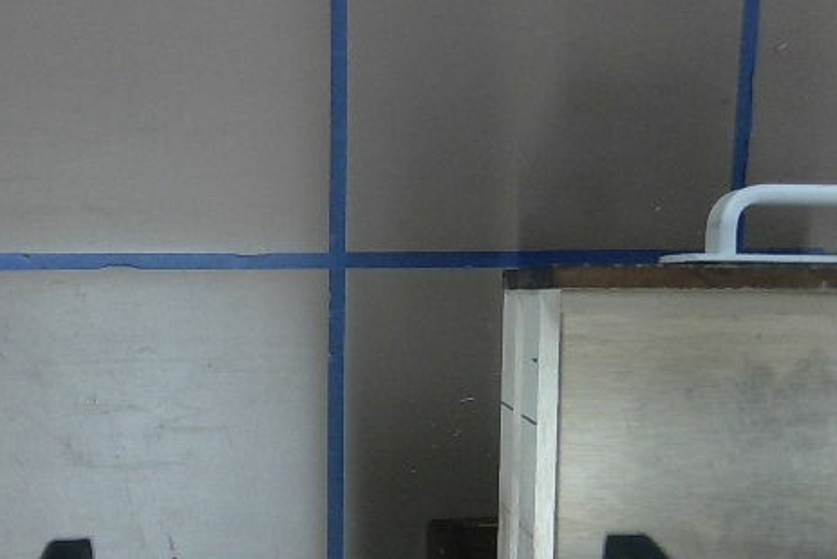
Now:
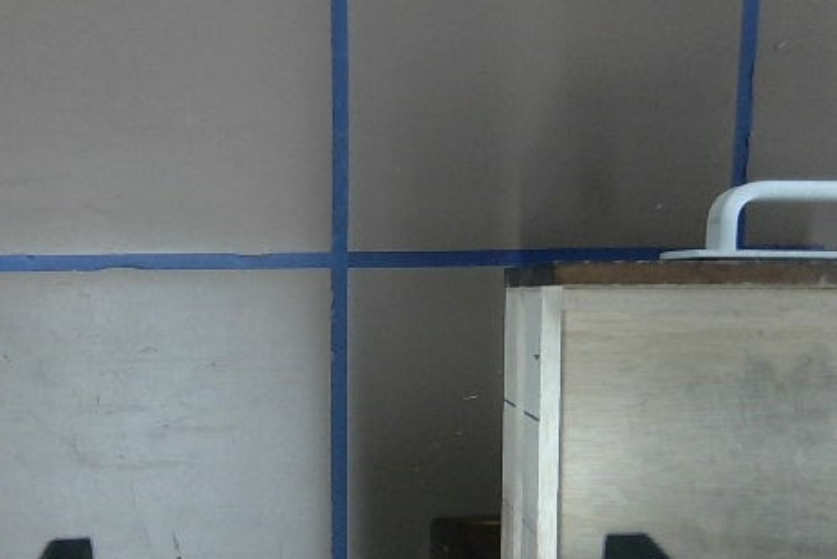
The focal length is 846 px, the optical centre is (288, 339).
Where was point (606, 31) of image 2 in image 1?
[606, 32]
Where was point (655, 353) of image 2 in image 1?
[653, 357]
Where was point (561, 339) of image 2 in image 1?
[559, 342]
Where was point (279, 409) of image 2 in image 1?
[275, 410]
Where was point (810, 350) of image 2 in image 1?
[809, 354]
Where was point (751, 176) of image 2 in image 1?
[750, 179]
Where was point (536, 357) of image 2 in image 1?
[534, 360]
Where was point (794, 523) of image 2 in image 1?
[792, 528]
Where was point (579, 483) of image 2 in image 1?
[576, 487]
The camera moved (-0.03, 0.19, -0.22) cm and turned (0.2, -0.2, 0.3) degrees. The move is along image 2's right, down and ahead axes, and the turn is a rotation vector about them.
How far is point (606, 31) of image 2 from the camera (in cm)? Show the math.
Match in image 1: (606, 32)
Lens distortion: small
Without the rotation = (606, 32) rotated by (-0.2, 0.2, -0.3) degrees = (607, 33)
Parallax in y = 33 - 31 = 2 px, too small to triangulate
Depth by eye ≈ 49.2 cm
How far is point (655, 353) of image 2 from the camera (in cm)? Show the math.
Match in image 1: (653, 357)
Lens distortion: small
Without the rotation = (653, 357) rotated by (-0.2, 0.2, -0.3) degrees = (657, 358)
Parallax in y = 358 - 353 = 5 px, too small to triangulate
Depth by eye ≈ 39.6 cm
